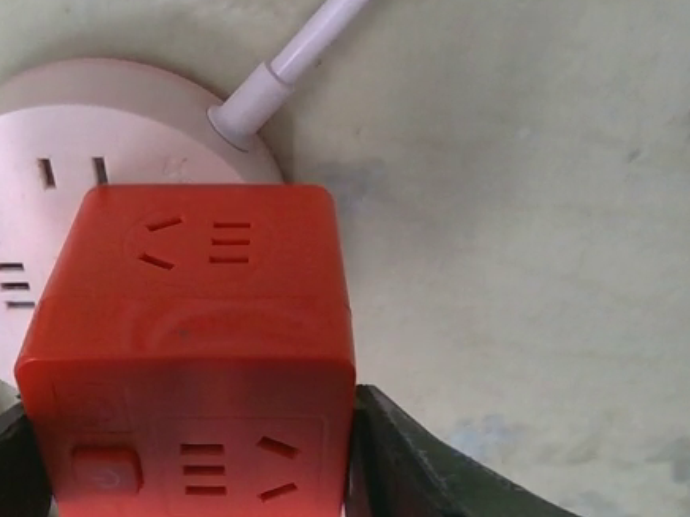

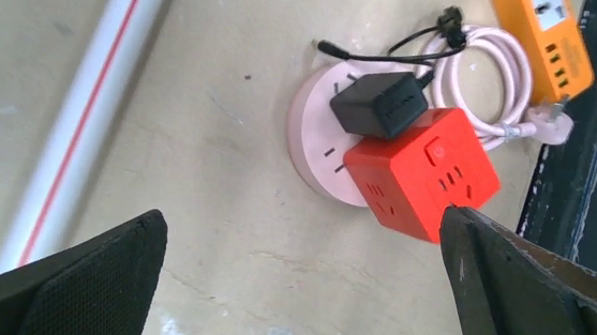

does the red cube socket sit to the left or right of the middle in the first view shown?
left
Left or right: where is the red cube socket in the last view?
right
